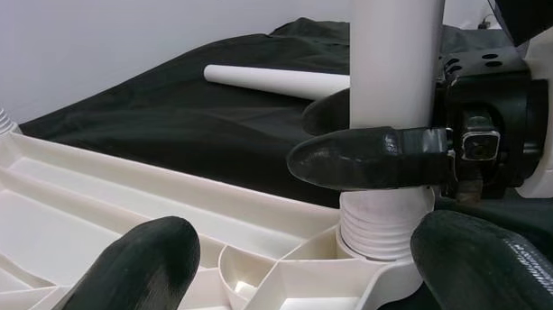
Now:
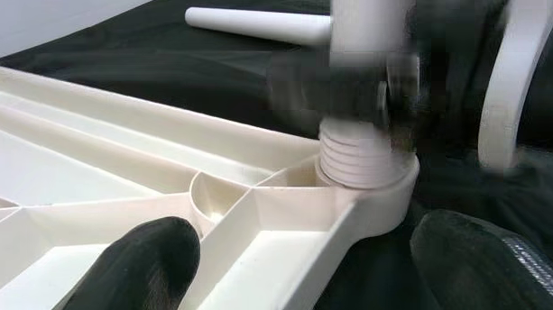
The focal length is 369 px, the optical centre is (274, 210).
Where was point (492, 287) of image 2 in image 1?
on the gripper
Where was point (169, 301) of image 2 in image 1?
on the gripper
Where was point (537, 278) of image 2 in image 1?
on the gripper
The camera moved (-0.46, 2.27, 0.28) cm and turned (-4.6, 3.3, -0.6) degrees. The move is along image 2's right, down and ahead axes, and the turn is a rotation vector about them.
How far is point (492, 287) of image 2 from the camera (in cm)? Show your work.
Same point in image 1: it moves with the camera, so can't triangulate
Estimated depth ≈ 7.0 cm
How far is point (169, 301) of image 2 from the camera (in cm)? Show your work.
Same point in image 1: it moves with the camera, so can't triangulate
Estimated depth ≈ 8.3 cm
